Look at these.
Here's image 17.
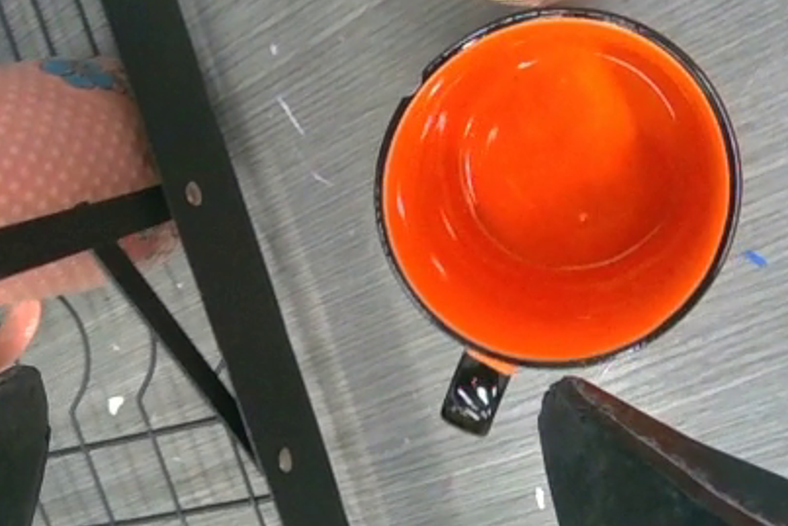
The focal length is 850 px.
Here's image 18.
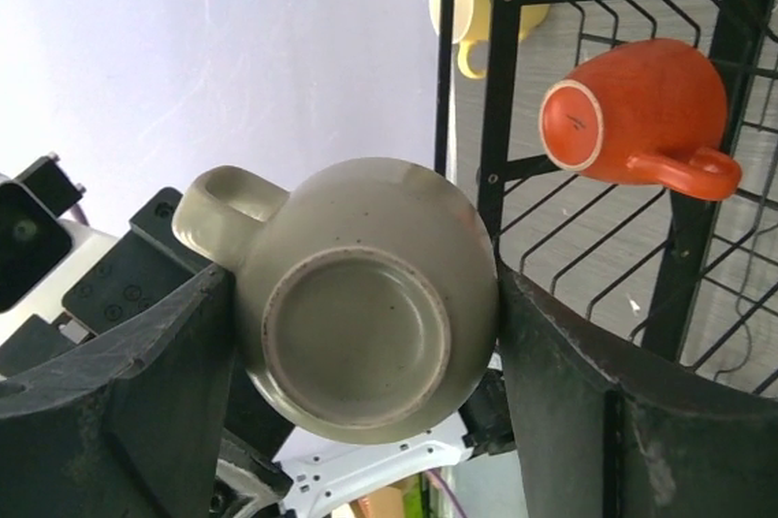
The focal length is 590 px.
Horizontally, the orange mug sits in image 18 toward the right.
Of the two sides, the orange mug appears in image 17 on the right.
